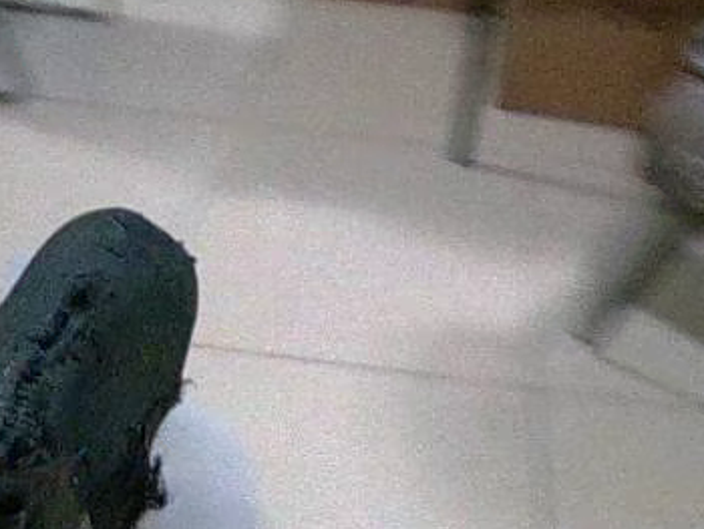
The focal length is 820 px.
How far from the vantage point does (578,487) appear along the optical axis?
1.006 m

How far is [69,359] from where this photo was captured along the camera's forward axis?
0.239 ft

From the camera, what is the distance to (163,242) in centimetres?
9.8

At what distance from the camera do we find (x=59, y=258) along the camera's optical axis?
0.279 feet

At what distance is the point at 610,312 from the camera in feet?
3.738

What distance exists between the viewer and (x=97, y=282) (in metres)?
0.082

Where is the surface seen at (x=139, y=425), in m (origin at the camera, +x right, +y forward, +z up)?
(-0.020, 0.081, -0.015)

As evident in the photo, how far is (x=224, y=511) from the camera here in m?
0.791

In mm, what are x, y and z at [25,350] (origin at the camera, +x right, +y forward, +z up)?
(-27, 71, -7)

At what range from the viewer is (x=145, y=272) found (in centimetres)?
8.8

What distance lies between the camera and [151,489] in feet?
0.271
